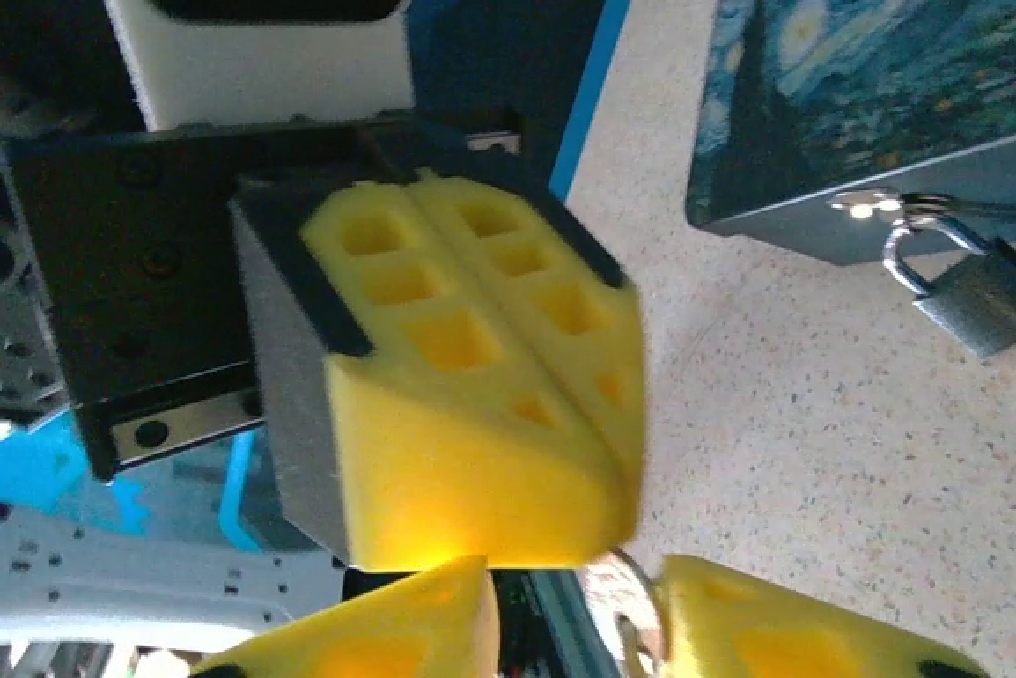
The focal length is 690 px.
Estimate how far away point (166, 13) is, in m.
0.103
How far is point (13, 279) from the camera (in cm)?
18.4
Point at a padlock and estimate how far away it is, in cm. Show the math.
Pixel: (992, 300)
Edges: (936, 323), (1001, 240)
Apparent size = sqrt((1001 - 936)^2 + (323 - 240)^2) = 105 px
Physical size ≈ 3.2 cm
Depth = focal length * physical size / apparent size = 690 * 3.2 / 105 = 21.0 cm
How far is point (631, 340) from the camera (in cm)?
10.0
